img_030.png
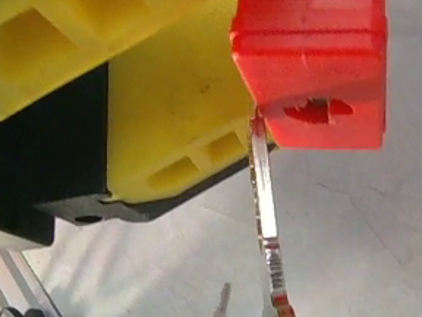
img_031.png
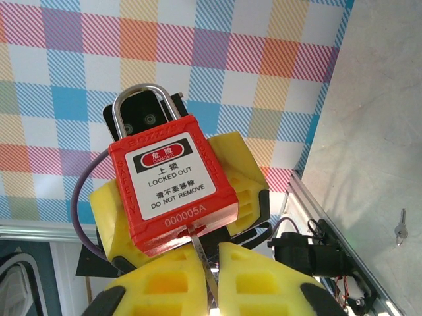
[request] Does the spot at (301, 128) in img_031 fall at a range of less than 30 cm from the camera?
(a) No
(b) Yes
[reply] a
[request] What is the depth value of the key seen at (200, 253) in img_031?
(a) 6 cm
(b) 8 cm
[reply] b
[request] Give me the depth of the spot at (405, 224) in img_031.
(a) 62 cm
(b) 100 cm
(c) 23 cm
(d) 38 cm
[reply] d
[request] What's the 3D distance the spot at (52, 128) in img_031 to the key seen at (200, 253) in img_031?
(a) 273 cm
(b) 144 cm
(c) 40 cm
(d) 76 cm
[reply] d
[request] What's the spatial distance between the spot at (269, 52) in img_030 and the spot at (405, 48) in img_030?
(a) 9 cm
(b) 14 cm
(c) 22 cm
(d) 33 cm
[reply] d
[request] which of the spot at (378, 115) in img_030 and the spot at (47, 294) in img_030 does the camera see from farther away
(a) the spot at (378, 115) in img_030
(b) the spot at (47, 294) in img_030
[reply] b
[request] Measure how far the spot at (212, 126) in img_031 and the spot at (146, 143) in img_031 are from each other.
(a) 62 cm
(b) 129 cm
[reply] a
